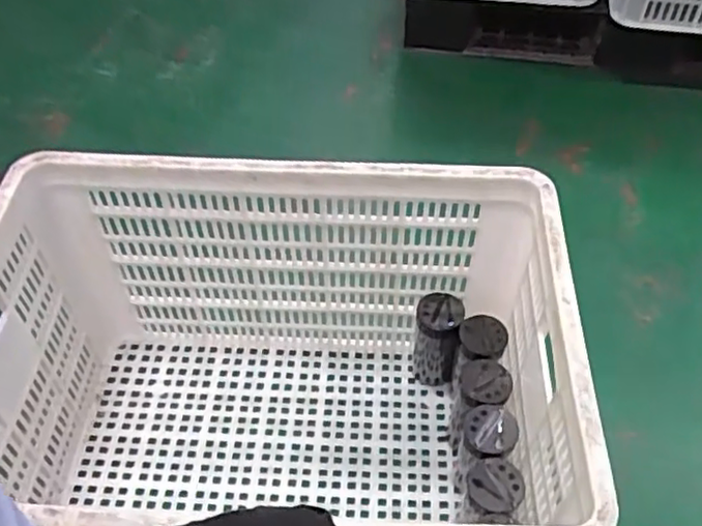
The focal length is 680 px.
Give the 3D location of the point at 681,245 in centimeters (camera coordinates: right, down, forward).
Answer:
(54.2, -2.7, 111.6)

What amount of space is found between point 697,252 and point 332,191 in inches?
26.59

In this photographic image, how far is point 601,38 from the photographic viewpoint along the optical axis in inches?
50.57

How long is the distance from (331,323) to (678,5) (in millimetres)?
820

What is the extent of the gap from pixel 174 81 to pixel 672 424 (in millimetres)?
1030

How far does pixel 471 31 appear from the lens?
1.388 m

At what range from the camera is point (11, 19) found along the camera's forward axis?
1.293 meters

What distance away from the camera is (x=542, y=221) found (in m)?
0.720

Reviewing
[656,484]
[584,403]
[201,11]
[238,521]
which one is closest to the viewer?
[238,521]

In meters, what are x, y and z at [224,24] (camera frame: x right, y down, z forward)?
(-0.276, -0.519, 1.520)

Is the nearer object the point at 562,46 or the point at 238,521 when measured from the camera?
the point at 238,521

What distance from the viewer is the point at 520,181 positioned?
2.441 ft

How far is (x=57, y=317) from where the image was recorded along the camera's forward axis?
2.675 ft

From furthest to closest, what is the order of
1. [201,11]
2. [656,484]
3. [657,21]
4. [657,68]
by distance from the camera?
1. [201,11]
2. [657,68]
3. [657,21]
4. [656,484]

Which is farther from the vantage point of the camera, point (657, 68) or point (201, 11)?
point (201, 11)

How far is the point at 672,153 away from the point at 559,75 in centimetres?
26.5

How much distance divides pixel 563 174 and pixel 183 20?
2.793 feet

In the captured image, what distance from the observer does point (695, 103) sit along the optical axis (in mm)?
1292

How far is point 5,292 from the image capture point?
71.9cm

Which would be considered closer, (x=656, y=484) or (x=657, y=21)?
(x=656, y=484)

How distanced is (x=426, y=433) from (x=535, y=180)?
1.243 ft

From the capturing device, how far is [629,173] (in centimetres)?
120.1

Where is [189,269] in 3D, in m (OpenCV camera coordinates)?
(-0.209, 0.009, 0.889)
